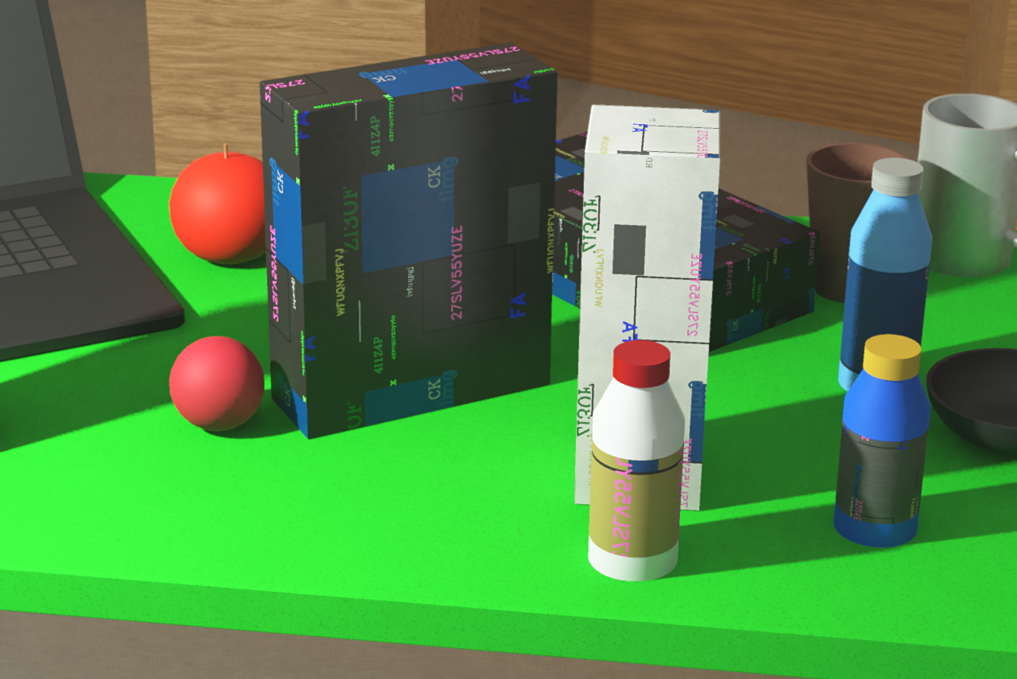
How far back from the lens is the box @ column 408, row 234? [m] Reply in plain English.
From the lens, the box @ column 408, row 234 is about 1.32 m away.
How far back from the lens is the bottle @ column 886, row 265? [m] Reply in plain English.
From the lens, the bottle @ column 886, row 265 is about 1.36 m away.
How far back from the lens is the point at column 630, row 149? [m] Reply in plain English.
From the lens, the point at column 630, row 149 is about 1.19 m away.
How far back from the lens is the point at column 117, row 310? [m] Reply in plain English.
From the lens, the point at column 117, row 310 is about 1.48 m away.
